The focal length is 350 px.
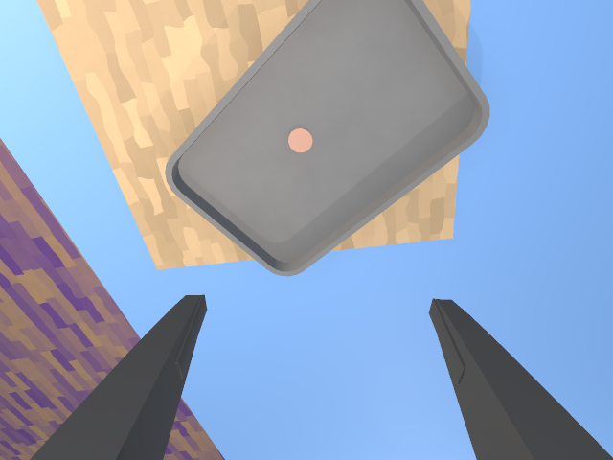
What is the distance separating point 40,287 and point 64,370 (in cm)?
59.5

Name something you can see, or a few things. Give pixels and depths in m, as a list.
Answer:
- coin (300, 140): 0.298 m
- tray (356, 116): 0.289 m

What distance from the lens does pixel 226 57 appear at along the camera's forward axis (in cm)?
27.1

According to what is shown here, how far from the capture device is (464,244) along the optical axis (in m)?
0.356

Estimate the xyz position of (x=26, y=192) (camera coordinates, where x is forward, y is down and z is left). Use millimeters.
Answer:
(1368, -148, 1098)

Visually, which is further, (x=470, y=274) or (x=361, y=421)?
(x=361, y=421)

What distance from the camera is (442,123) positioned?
11.43 inches

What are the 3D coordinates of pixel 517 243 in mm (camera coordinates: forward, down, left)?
(354, 14, -214)

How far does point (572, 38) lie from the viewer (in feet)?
0.859

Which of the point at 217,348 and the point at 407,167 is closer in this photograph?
the point at 407,167

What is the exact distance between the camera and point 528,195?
327mm

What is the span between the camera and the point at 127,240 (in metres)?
0.362

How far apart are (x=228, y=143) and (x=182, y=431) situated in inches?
95.28

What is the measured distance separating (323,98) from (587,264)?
32.5cm

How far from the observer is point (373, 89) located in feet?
0.913

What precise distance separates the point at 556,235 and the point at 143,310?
45.4cm

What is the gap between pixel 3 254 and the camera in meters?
1.523

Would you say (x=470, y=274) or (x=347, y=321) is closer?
(x=470, y=274)
